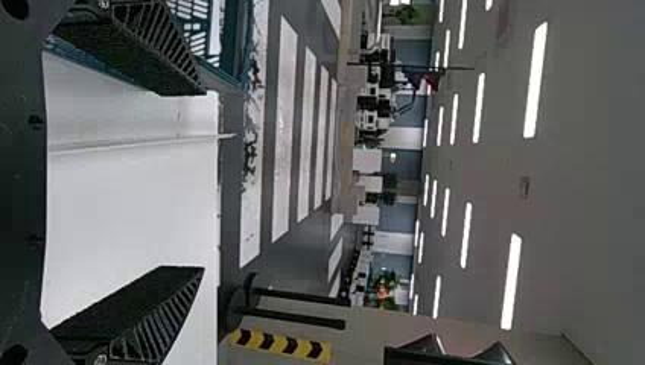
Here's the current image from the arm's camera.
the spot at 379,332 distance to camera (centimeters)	273.1
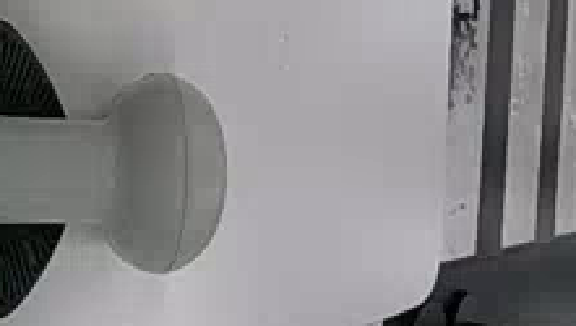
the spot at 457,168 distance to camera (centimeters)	242.5
